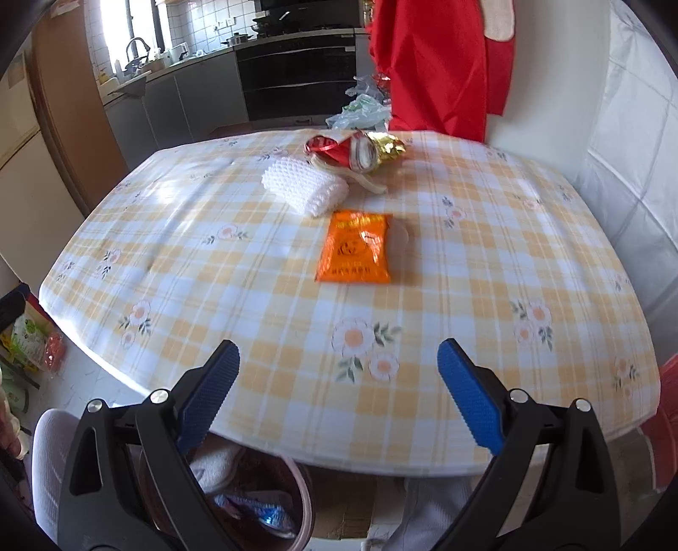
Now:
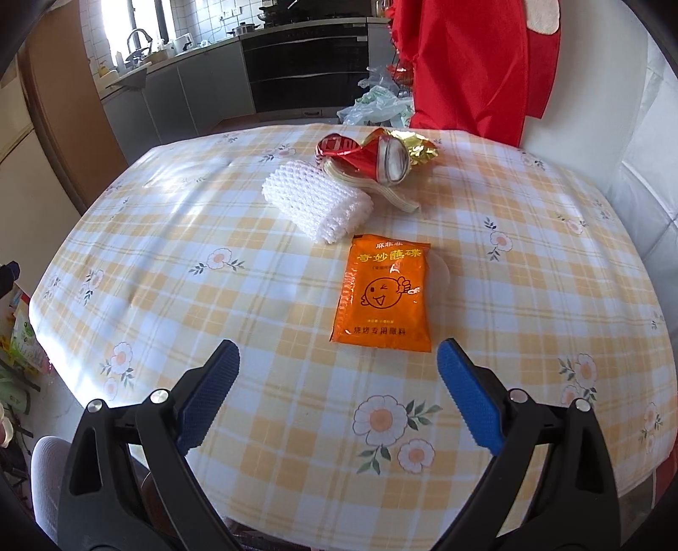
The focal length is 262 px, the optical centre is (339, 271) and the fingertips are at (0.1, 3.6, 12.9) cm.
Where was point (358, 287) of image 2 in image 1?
[335, 244]
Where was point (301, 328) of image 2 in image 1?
[292, 274]
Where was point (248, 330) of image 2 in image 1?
[251, 278]
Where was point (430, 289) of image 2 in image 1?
[392, 245]
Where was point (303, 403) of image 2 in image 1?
[293, 327]
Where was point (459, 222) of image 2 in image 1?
[420, 200]
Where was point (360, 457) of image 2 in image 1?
[338, 368]
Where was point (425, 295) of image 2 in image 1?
[386, 247]
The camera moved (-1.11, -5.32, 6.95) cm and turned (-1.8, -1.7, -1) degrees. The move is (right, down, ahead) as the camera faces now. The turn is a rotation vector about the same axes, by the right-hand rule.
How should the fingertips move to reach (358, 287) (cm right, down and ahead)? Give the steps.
Match in image 1: (335, 244)
Lens distortion: small
Corrected for the turn = (335, 244) rotated by (1.8, 1.7, 1) degrees = (343, 236)
Shift in y = 236 − 287 = -51 px
Pixels from centre = 236 − 271 = -35 px
Depth = (focal length × move down − pixels from centre × move ahead) ÷ shift = (262 × (-5.32) − (-35) × 6.95) ÷ (-51) = (-1393.84 − (-243.25)) ÷ (-51) = -1150.59 ÷ (-51) = 22.6 cm
Right of the camera = (x − centre x) × depth ÷ focal length = (358 − 339) × 22.6 ÷ 262 = 1.6 cm
Down from the camera = (y − centre y) × depth ÷ focal length = (287 − 271) × 22.6 ÷ 262 = 1.4 cm
From the fingertips = (right, down, depth) − fingertips = (1.6, 1.4, 22.6) − (0.1, 3.6, 12.9) = (1.5, -2.2, 9.7) cm
Between the fingers? no
